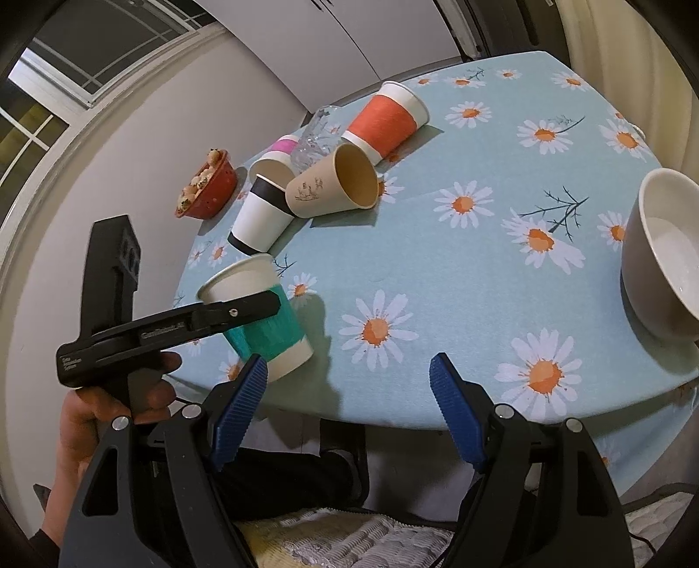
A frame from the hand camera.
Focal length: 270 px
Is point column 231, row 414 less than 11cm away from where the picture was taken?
yes
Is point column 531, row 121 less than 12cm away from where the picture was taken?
no
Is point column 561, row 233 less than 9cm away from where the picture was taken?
no
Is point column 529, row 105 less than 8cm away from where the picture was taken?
no
